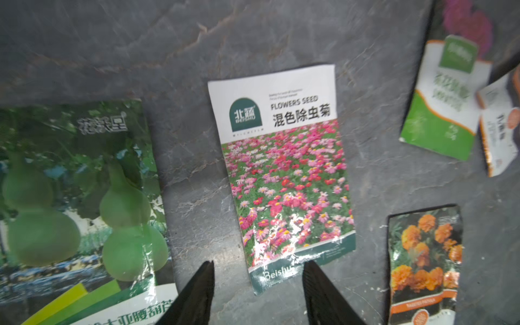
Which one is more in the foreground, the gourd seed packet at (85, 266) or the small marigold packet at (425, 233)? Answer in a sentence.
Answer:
The gourd seed packet is the nearer one.
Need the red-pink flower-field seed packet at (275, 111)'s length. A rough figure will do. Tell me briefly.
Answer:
Somewhere around 17cm.
